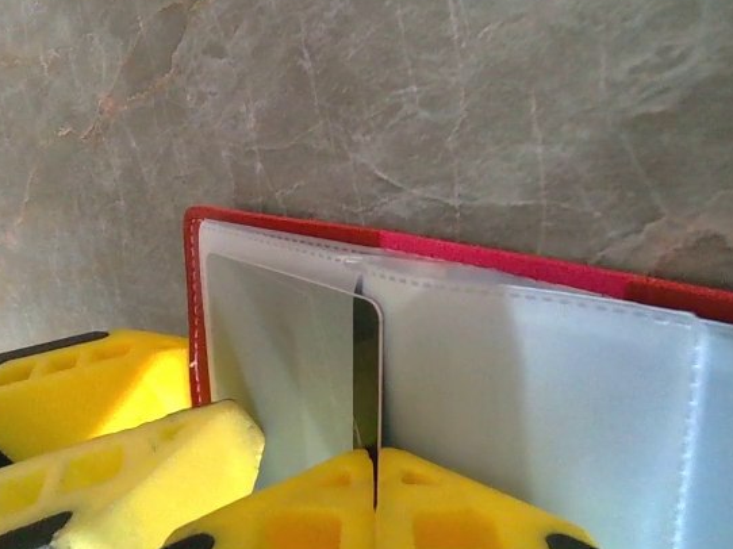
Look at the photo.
The gripper backs away from the silvery grey plastic card at (284, 365) by moving to the right.
The silvery grey plastic card at (284, 365) sits, compared with the red leather-look folding card holder at (482, 264), to the left in the photo.
best vertical move in the frame to get closer to the silvery grey plastic card at (284, 365): up
